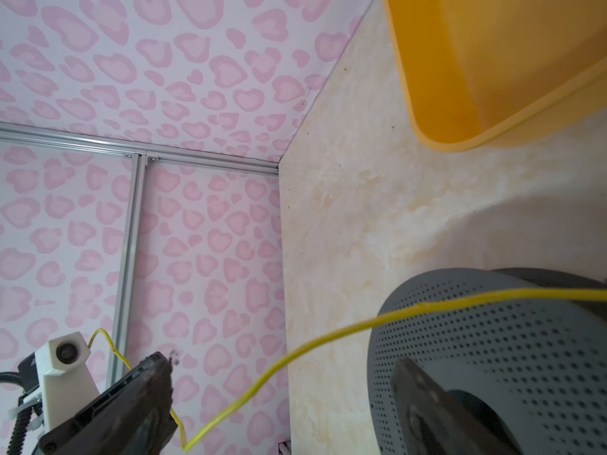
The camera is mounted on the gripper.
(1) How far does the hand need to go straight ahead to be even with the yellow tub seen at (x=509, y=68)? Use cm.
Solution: 16.7
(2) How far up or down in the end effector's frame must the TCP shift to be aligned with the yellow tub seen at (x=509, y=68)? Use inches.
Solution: up: 4.1
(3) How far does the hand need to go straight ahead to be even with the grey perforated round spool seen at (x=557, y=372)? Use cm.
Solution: 1.5
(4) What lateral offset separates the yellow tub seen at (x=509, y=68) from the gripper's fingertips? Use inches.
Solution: right: 7.1
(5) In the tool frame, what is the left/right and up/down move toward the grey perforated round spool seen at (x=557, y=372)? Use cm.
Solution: right: 13.0, down: 2.1
